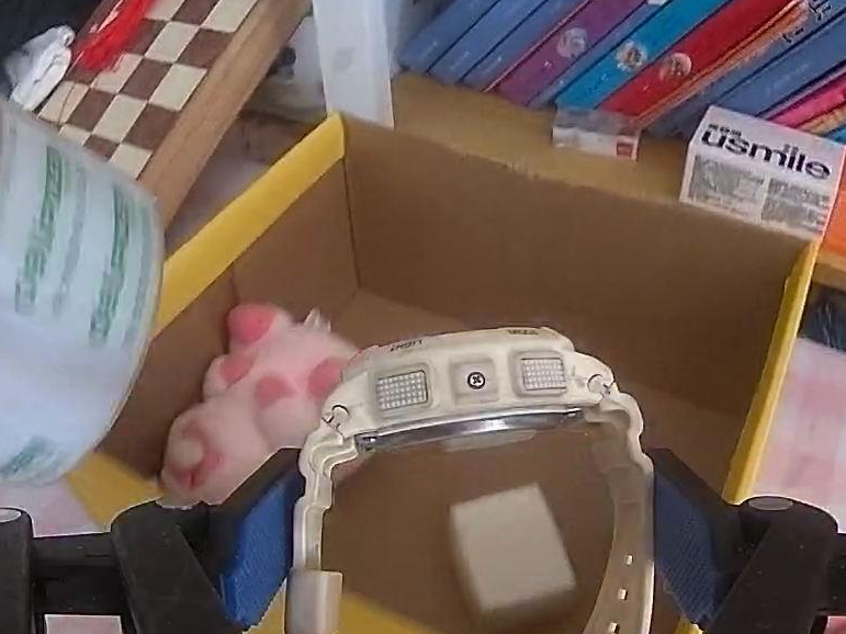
- Work out how far the tape roll near column 6, row 380 is from the camera's viewpoint. I need it in cm. Digits only.
= 15
- Quick one: is the sponge near column 511, row 563 under 8 cm wide? (Y/N)
= Y
- What is the depth value of the sponge near column 511, row 563? I need it in cm. Digits only.
= 31
- Which would the camera see as farther away: the pink plush toy near column 280, row 364 or the yellow box near column 402, row 236?
= yellow box
- If I'm looking through this camera, how far away is the white watch near column 506, row 380? I need it in cm. Digits only.
= 12
